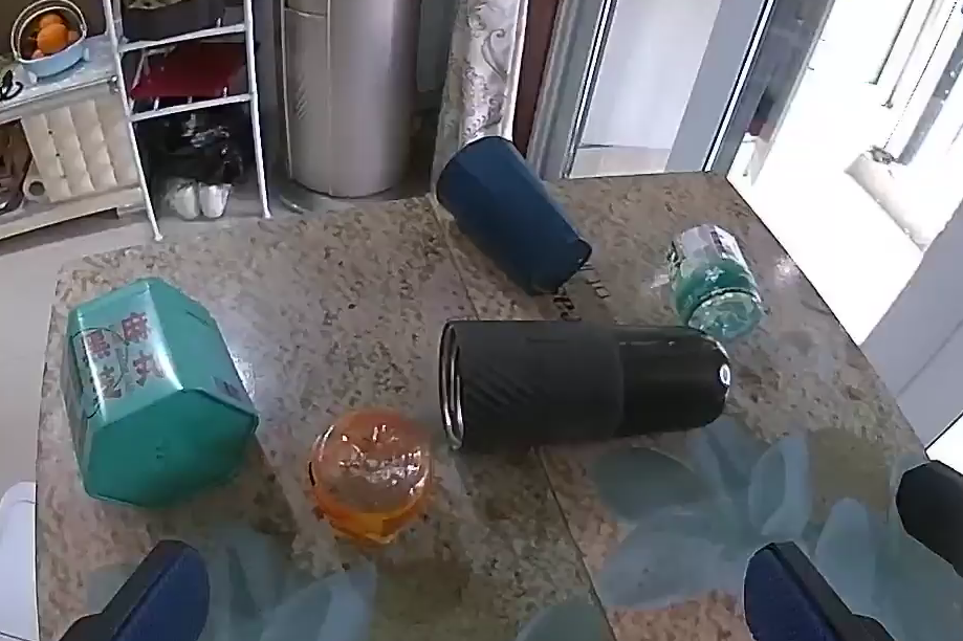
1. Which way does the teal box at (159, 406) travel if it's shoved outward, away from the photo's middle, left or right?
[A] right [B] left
[B]
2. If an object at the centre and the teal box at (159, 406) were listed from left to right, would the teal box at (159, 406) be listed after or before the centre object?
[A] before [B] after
[A]
